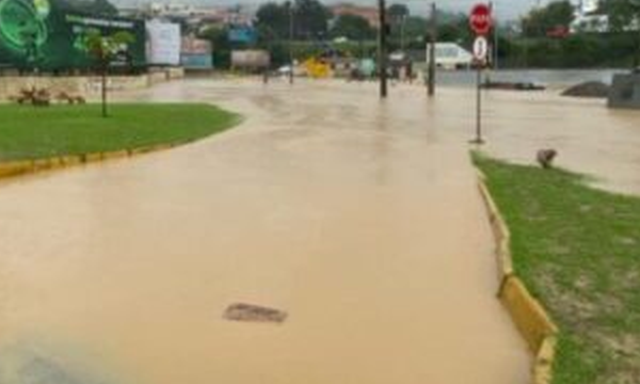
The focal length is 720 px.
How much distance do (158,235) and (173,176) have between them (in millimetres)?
3794

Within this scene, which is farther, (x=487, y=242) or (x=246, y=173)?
(x=246, y=173)

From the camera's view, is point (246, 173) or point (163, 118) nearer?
point (246, 173)

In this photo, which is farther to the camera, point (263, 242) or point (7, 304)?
point (263, 242)

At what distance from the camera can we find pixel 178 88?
5057 cm

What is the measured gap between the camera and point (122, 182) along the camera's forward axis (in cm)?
1035

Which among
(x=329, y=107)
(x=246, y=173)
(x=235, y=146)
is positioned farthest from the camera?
(x=329, y=107)

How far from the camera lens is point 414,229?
7.90 meters

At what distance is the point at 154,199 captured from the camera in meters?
9.16

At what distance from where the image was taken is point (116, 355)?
4.45 meters

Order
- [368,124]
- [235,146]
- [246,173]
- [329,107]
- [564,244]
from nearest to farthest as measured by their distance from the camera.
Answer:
[564,244] → [246,173] → [235,146] → [368,124] → [329,107]

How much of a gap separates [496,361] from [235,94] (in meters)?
37.3

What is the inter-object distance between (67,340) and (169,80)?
2465 inches

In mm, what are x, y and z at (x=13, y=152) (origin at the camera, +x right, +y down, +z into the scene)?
(-5271, -667, 11947)

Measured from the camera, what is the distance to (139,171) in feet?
37.3

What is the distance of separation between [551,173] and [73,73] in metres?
42.7

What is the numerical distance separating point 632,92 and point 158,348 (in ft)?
93.2

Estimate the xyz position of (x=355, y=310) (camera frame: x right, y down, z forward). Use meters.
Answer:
(0.24, 0.84, 5.36)

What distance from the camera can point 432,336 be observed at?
4.95 meters

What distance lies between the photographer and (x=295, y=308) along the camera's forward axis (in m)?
5.37

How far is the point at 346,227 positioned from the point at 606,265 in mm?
2705

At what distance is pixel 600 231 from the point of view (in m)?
7.32

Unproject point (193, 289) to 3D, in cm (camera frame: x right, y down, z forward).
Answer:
(-101, 75, 571)
